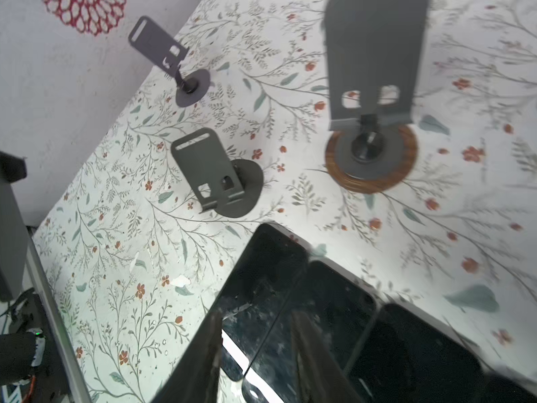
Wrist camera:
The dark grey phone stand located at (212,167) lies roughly 18.2 cm from the fingertips.
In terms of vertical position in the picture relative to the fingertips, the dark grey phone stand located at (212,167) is further up.
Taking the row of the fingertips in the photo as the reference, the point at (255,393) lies below it.
